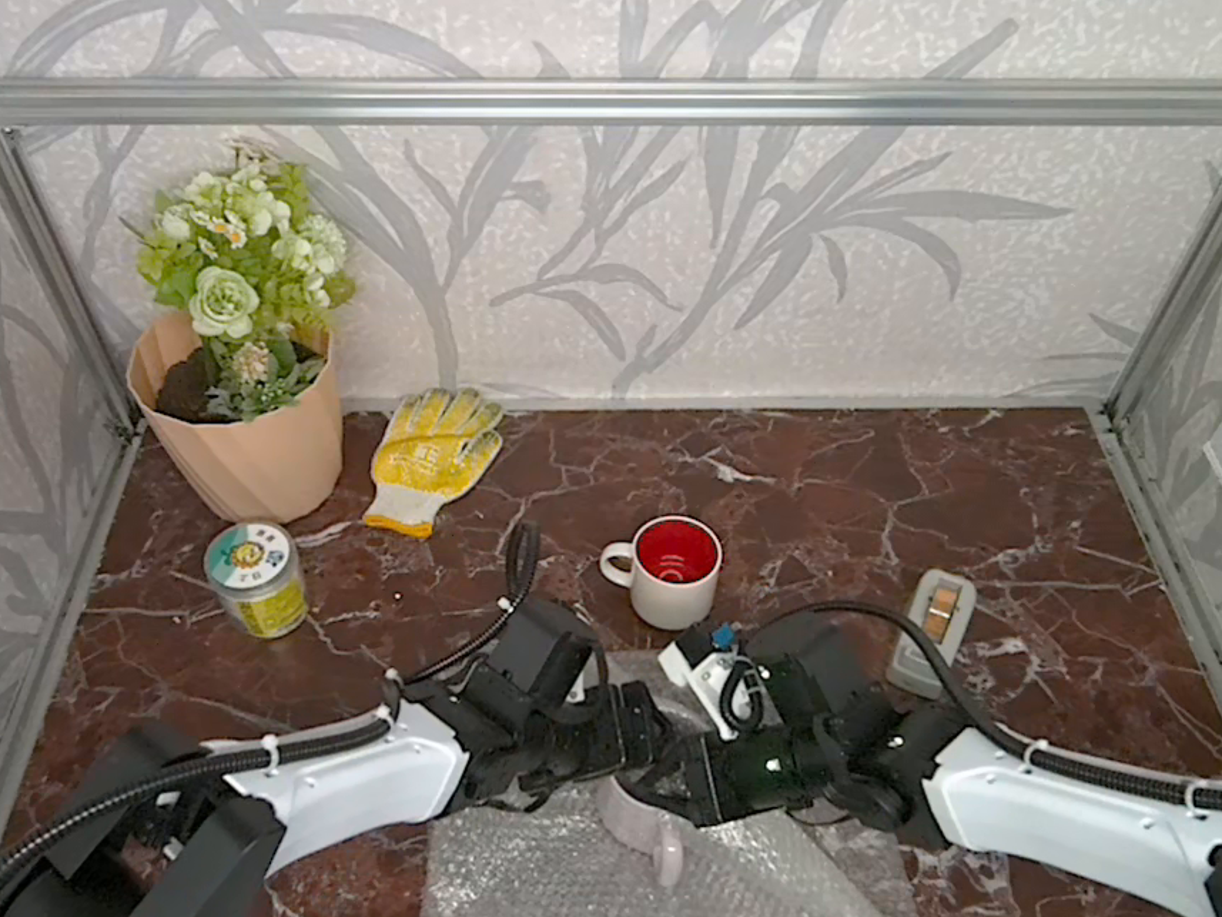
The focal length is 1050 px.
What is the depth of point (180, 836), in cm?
50.9
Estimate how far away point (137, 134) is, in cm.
100.5
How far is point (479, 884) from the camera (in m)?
0.864
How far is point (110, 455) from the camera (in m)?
1.247
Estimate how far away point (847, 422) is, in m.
1.215
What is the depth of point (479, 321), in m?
1.185
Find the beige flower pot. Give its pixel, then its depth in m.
(287, 462), 1.008 m
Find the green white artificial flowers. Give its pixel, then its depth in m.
(260, 280), 0.967 m
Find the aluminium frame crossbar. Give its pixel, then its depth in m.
(16, 103), 0.952 m
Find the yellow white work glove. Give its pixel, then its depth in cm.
(435, 448), 116.2 cm
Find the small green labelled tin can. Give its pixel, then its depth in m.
(253, 564), 0.989 m
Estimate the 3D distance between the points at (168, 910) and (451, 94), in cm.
75.9
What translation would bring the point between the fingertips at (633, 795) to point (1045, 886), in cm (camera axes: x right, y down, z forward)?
34.8, 8.9, 4.5
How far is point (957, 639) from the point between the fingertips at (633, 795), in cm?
37.0
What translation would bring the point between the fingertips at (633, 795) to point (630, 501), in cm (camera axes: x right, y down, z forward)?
1.3, -23.3, 30.8
